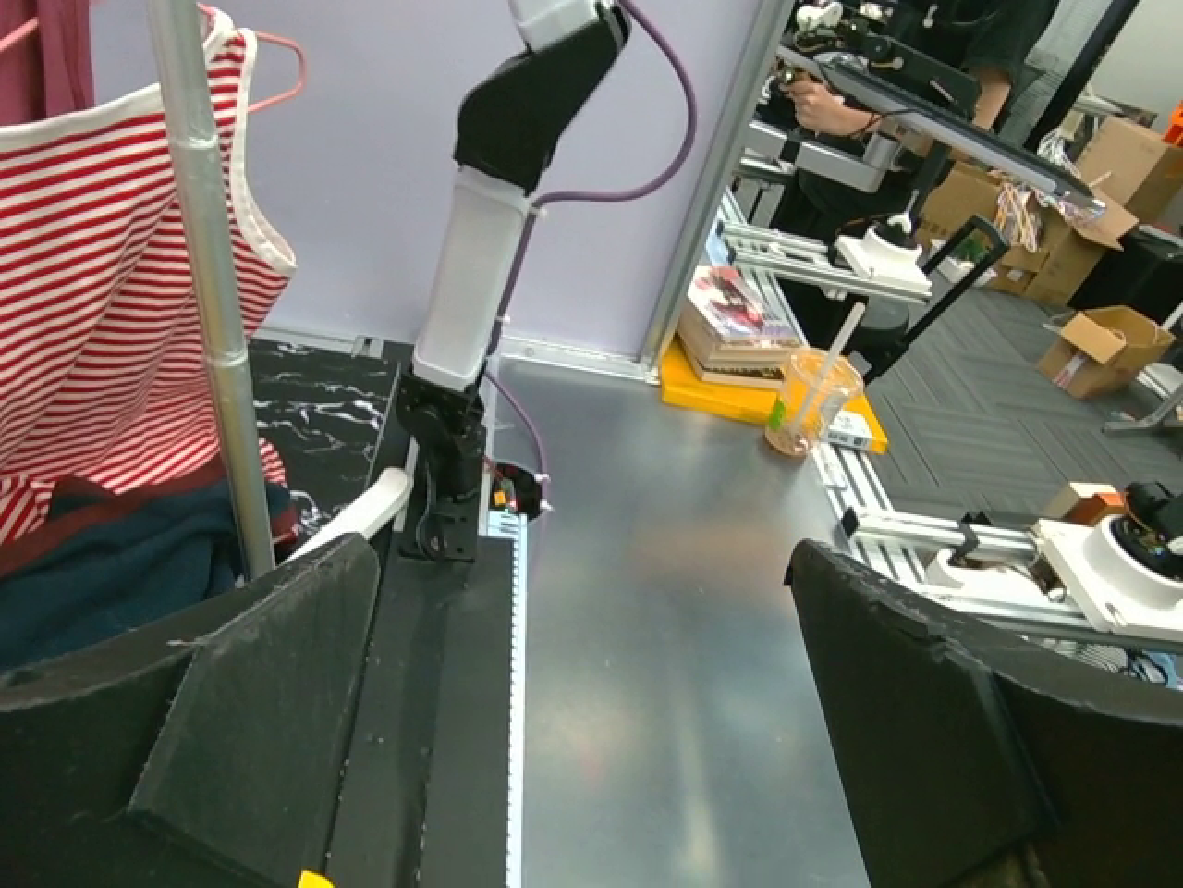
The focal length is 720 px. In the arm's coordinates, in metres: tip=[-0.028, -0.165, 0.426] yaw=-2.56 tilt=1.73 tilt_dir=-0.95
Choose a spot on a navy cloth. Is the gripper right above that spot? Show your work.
Navy cloth: at (113, 563)
Where the gripper would land: below the picture
Gap right in the picture ≈ -0.236 m
Gap up in the picture ≈ 0.189 m
Picture right, in the arm's axes = (cos(yaw), sin(yaw)) = (cos(-2.56), sin(-2.56)) = (-0.836, -0.549)
Picture up, in the arm's axes = (-sin(yaw), cos(yaw)) = (0.549, -0.836)
Move = gap right · picture right + gap up · picture up = -0.236 · (-0.836, -0.549) + 0.189 · (0.549, -0.836) = (0.301, -0.028) m
New position = tip + move = (-0.028, -0.165) + (0.301, -0.028) = (0.273, -0.193) m
Distance to move = √(0.301² + (-0.028)²) = 0.302 m
Lined up (within 0.02 m)? 0.302 ≥ 0.02, so no
